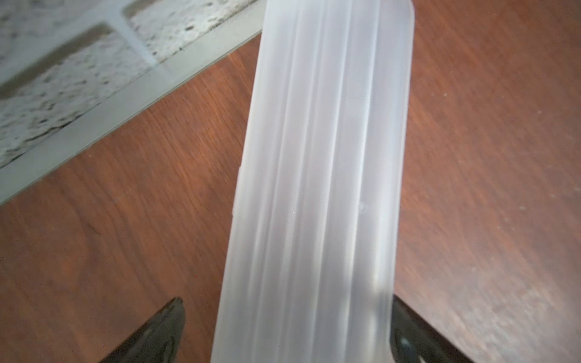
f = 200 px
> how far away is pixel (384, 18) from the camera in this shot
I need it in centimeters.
12.3
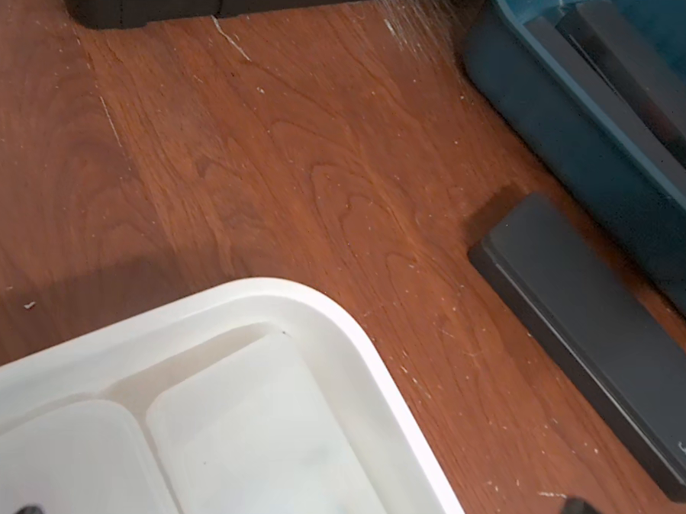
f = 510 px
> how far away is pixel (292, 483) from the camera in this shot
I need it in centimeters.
21.3
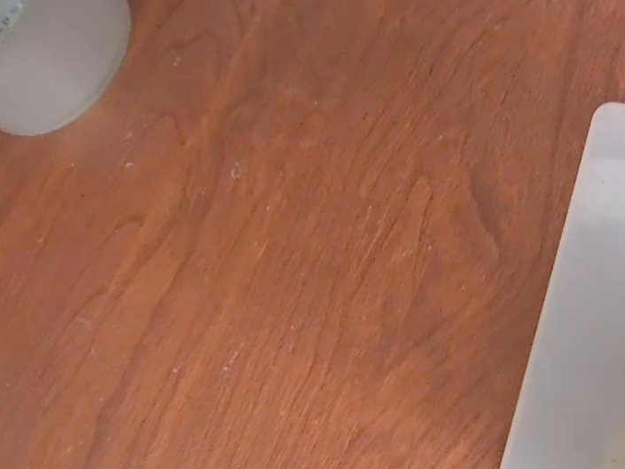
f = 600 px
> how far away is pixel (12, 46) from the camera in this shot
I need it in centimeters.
35.5
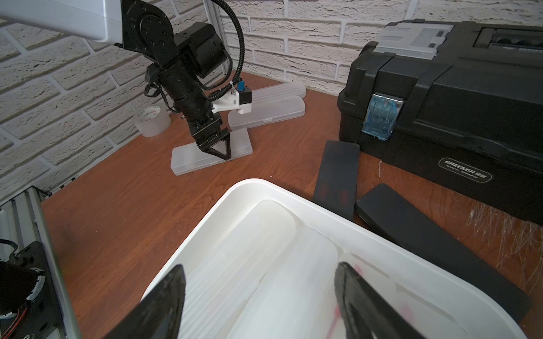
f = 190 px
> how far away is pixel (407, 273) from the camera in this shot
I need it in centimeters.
23.0
